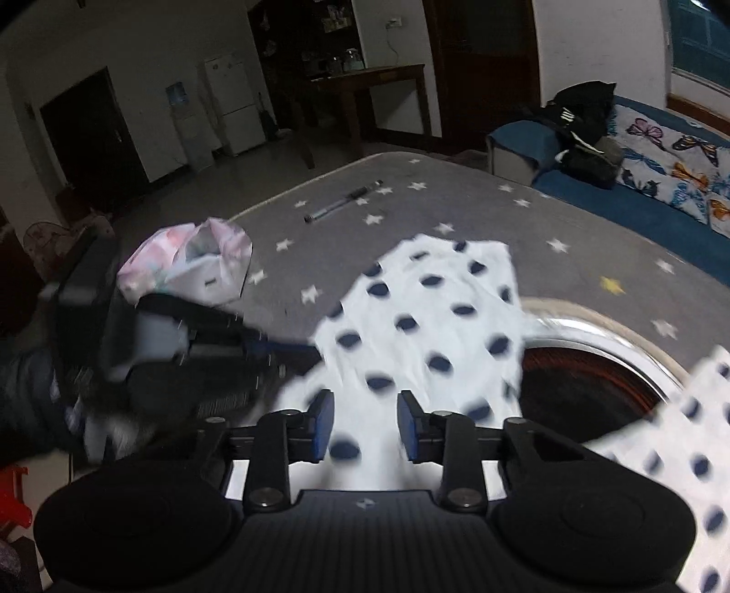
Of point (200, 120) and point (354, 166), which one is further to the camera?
point (200, 120)

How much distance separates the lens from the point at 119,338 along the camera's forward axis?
170 mm

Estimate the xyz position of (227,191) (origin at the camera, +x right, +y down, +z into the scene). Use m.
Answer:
(-1.256, -1.158, 2.834)

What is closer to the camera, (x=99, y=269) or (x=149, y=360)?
(x=99, y=269)

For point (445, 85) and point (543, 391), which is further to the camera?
point (445, 85)

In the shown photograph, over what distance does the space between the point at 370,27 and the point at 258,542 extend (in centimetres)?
323.0

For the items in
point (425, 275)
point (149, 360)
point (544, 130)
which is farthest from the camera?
point (544, 130)

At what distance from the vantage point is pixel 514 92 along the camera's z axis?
1720 millimetres

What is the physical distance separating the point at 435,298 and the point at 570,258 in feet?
0.557

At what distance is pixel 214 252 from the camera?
1.153 feet

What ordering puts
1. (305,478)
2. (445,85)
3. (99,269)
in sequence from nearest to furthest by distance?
1. (99,269)
2. (305,478)
3. (445,85)

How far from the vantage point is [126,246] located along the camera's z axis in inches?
99.58

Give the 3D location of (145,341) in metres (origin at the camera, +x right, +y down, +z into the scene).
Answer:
(-0.140, 0.016, 0.186)

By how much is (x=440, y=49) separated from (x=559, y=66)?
3.049 ft

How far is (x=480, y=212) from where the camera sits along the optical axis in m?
0.420

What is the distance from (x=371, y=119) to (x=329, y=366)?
3.226 m

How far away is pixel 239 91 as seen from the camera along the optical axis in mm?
3400

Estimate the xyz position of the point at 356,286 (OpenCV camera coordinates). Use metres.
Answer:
(-0.007, -0.030, 0.335)

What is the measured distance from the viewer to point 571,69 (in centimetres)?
124.3

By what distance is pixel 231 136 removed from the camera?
3.646 meters

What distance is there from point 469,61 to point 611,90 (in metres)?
1.155

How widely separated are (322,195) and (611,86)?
1.644m

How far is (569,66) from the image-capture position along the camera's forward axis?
4.078ft
